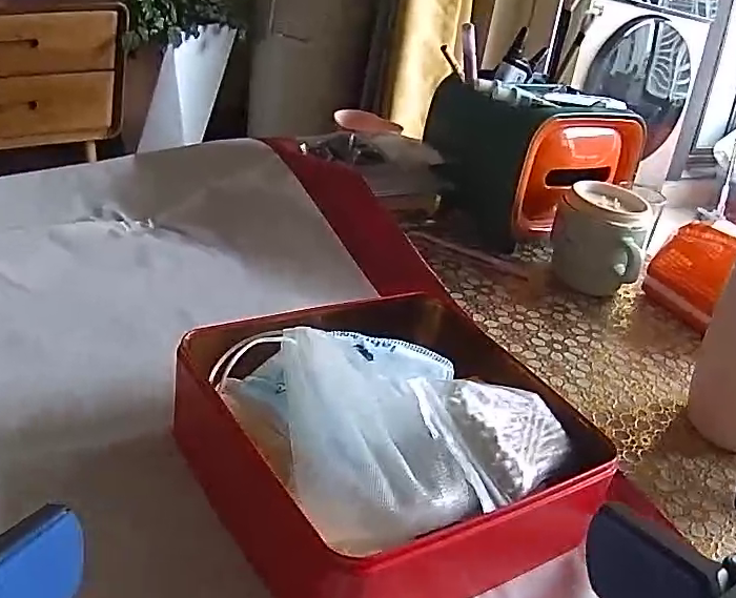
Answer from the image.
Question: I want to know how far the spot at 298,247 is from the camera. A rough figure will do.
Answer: 0.64 metres

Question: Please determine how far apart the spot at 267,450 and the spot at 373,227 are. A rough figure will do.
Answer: 0.31 metres

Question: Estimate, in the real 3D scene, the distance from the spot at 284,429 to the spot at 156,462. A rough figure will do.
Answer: 0.10 metres

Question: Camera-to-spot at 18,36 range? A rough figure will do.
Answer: 1.56 metres

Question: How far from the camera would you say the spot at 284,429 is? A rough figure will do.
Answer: 0.37 metres

